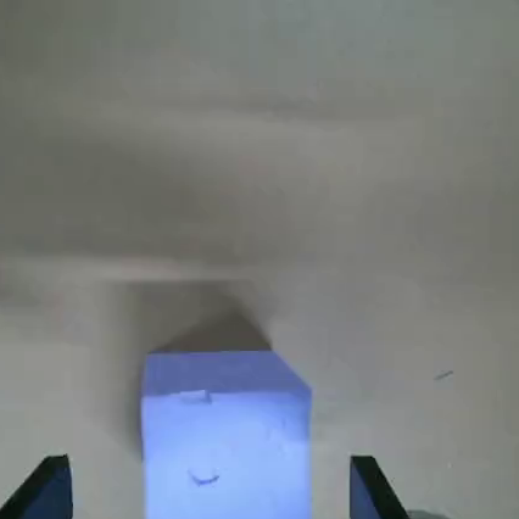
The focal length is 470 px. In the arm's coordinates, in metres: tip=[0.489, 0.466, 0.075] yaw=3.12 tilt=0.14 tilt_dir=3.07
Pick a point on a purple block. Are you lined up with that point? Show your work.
Purple block: pixel (223, 451)
Spot straight below the gripper: (213, 454)
Gap right in the image ≈ 0.003 m
Gap up in the image ≈ 0.000 m
Image right, in the arm's axes = (cos(yaw), sin(yaw)) = (cos(3.12), sin(3.12)) = (-1.000, 0.022)
Image up, in the arm's axes = (-sin(yaw), cos(yaw)) = (-0.022, -1.000)
Move = gap right × image right + gap up × image up = 0.003 × (-1.000, 0.022) + 0.000 × (-0.022, -1.000) = (-0.003, 0.000) m
New position = tip + move = (0.489, 0.466) + (-0.003, 0.000) = (0.486, 0.466) m
Distance to move = √((-0.003)² + 0.000²) = 0.003 m
Lined up (within 0.02 m)? 0.003 < 0.02, so yes
